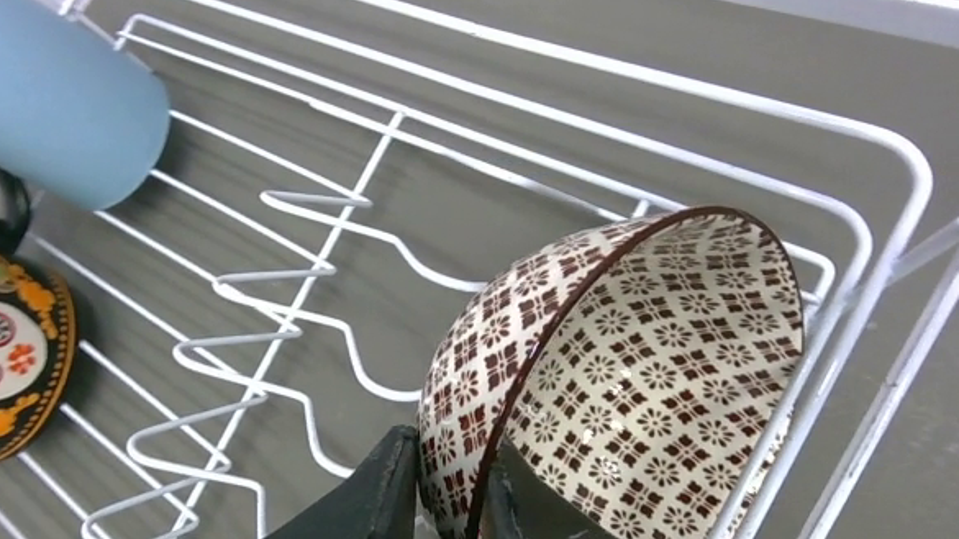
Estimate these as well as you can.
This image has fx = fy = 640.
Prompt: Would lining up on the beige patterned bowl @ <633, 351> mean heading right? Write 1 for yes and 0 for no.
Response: 1

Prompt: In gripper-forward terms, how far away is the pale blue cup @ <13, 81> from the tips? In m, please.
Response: 0.164

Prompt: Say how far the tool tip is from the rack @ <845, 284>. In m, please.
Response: 0.150

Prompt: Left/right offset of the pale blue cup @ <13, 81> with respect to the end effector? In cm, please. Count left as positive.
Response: 17.3

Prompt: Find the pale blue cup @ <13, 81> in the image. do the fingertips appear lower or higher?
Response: lower

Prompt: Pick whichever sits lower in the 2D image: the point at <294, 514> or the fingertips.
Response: the point at <294, 514>

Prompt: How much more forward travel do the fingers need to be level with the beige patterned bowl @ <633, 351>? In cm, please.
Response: 3.8

